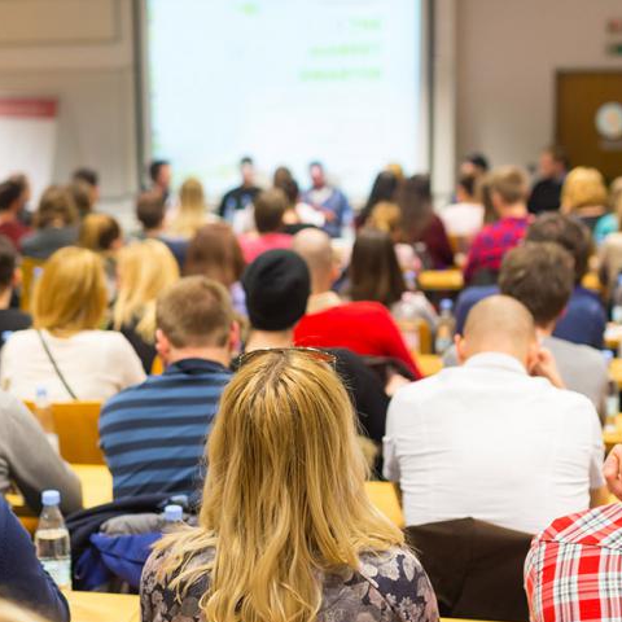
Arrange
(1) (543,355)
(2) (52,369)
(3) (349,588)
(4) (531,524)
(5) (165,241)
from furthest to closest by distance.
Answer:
(5) (165,241) > (2) (52,369) > (1) (543,355) > (4) (531,524) > (3) (349,588)

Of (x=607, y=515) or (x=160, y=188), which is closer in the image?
(x=607, y=515)

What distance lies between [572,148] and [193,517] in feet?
36.4

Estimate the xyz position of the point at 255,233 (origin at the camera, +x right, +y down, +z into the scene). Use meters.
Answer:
(-0.35, -0.49, 7.23)

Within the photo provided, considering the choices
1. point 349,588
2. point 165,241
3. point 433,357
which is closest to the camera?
point 349,588

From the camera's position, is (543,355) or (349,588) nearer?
(349,588)

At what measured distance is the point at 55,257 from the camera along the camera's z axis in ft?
14.2

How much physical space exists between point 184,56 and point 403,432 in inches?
414

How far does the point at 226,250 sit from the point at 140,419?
2.56 metres

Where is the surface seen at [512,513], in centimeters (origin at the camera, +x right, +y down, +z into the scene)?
(50, 50, 287)

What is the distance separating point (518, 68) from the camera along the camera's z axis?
1293cm

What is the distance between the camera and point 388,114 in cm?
1264

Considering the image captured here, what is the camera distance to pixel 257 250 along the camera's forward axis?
6766 mm

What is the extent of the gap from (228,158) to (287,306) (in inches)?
374

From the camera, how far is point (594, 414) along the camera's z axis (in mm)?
2931

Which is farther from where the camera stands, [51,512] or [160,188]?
[160,188]

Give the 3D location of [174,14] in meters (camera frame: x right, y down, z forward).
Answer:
(-1.54, -3.34, 12.80)

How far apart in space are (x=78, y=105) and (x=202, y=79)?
1.56 meters

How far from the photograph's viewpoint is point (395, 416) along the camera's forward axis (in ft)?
10.0

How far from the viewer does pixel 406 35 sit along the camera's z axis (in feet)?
40.6

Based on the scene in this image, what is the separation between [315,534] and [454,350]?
2596 millimetres

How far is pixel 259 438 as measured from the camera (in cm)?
192

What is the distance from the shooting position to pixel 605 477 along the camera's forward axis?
2.36m
